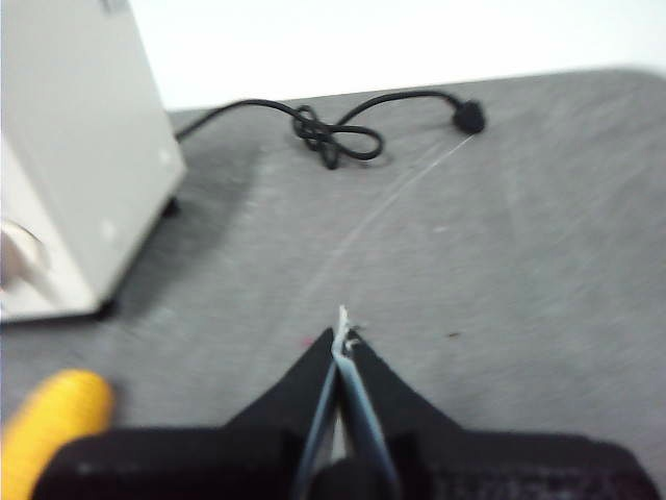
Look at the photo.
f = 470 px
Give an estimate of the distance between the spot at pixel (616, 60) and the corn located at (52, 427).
78.6 cm

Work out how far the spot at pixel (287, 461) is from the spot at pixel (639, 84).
71.8 cm

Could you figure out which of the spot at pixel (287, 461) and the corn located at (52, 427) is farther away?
The corn located at (52, 427)

